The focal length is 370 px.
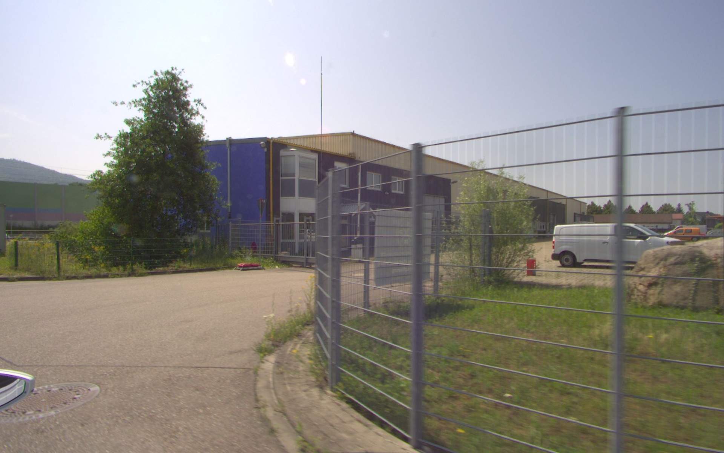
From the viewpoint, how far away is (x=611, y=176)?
1.99 m

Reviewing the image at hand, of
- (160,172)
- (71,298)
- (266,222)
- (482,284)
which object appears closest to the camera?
(71,298)

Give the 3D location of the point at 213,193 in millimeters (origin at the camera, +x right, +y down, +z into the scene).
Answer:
(-8210, -2146, 20459)

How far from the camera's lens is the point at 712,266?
6.88 m

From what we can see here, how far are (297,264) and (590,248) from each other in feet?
44.0

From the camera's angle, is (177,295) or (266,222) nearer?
(177,295)

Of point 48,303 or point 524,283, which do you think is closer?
point 48,303

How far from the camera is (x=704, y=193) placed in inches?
70.4

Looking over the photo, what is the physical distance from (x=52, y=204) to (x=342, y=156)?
45.0 metres

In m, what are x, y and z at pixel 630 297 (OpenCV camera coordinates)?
(5.69, 1.31, 7.86)

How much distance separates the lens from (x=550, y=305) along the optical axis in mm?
8416

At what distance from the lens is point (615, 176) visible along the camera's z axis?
1.87m

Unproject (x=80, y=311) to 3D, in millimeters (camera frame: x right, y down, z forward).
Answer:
(-5526, 1473, 7252)

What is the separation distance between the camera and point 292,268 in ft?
55.8

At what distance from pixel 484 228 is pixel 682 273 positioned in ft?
14.6

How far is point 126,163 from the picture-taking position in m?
18.0

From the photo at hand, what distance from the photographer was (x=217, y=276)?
13.1 meters

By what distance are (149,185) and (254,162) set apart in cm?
561

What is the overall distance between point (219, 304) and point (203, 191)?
45.8 feet

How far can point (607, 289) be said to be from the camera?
9.53 metres

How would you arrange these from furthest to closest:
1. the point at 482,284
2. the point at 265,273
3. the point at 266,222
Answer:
the point at 266,222 > the point at 265,273 > the point at 482,284

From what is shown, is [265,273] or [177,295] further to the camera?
[265,273]

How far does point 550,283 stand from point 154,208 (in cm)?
1816
